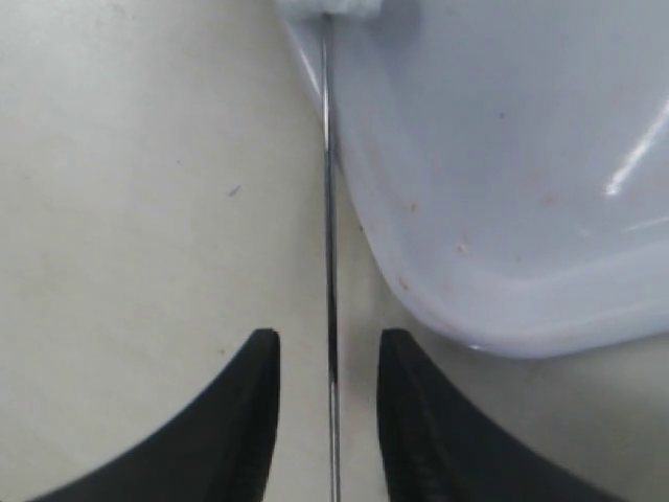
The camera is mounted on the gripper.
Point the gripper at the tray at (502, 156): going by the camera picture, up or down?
Up
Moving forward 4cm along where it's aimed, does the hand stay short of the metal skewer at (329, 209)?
No
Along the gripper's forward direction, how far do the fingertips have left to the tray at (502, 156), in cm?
1.4cm
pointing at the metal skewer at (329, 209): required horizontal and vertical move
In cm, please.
Right: 0.0cm / up: 3.0cm
